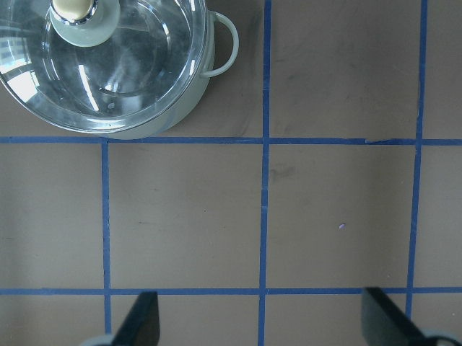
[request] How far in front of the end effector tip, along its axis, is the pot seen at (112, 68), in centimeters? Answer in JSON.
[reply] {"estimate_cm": 24.3}
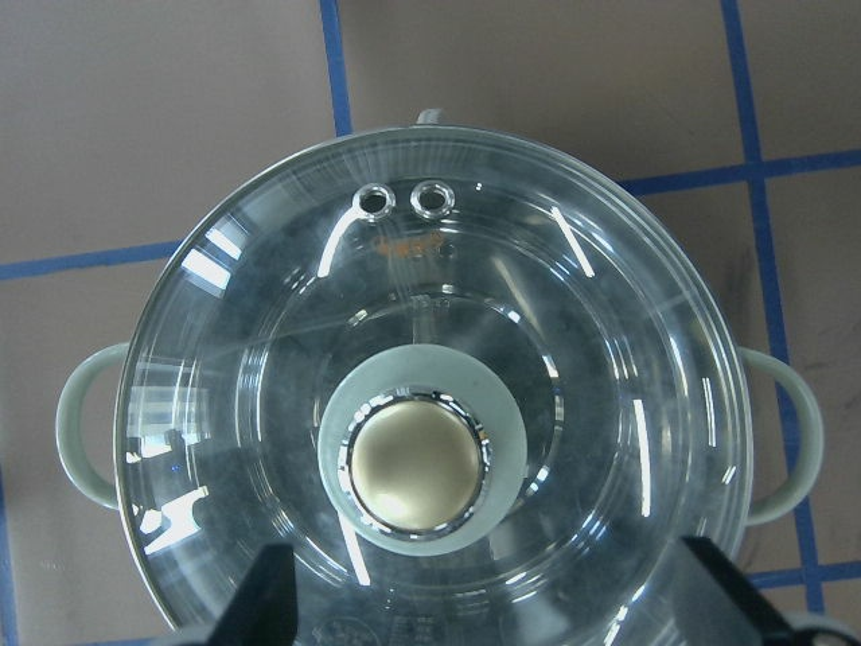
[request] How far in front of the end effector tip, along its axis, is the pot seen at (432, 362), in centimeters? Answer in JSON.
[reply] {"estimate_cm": 4.6}
